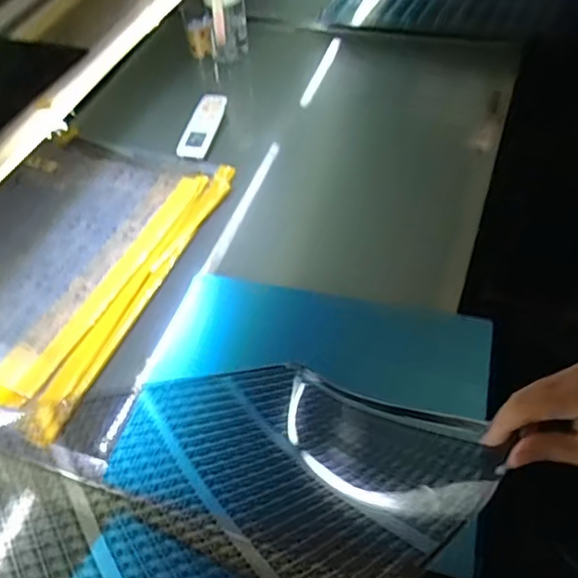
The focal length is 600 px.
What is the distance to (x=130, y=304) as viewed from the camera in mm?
879

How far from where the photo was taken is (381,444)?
559 millimetres

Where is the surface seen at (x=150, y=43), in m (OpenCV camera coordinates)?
(-0.284, -0.489, 1.243)

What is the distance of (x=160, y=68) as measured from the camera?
129.4 cm

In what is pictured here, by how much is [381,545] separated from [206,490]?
162 millimetres

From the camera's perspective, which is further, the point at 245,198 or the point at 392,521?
the point at 245,198

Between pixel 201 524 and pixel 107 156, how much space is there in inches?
30.74

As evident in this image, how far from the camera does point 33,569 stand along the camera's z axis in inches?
15.94

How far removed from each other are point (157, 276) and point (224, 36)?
57.5 cm

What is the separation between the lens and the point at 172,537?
0.45 metres

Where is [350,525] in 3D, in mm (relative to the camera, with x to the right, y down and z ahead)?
(49, 189, 464)

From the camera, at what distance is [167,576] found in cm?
42.1

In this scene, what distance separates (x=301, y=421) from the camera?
24.37 inches

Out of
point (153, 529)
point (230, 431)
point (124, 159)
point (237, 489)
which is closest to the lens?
point (153, 529)

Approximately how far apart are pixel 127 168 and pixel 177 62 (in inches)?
14.42

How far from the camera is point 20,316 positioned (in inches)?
32.32

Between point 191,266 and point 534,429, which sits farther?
point 191,266

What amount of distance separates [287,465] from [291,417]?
82 mm

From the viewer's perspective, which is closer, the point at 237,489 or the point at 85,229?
the point at 237,489

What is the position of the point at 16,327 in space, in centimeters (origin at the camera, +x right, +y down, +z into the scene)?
(-38.3, 5.5, 80.9)

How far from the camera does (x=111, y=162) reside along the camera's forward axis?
1.06 metres

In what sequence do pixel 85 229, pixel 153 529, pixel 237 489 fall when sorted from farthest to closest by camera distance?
pixel 85 229 > pixel 237 489 > pixel 153 529

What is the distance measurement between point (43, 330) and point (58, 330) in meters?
0.02
